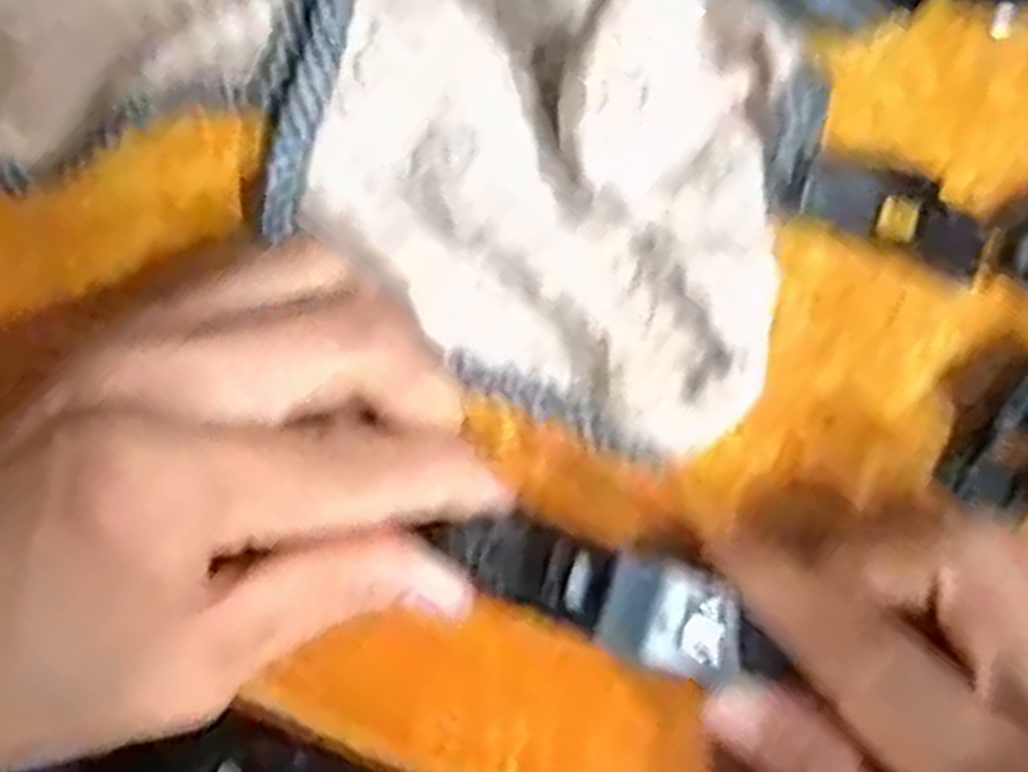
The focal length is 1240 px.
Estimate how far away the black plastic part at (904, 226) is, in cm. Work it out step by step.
Endpoints: (809, 173), (988, 247)
Real size ≈ 4.2 cm
Apparent size = sqrt((988 - 809)^2 + (247 - 173)^2) = 194 px
Depth = focal length * real size / apparent size = 1240 * 4.2 / 194 = 26.8 cm
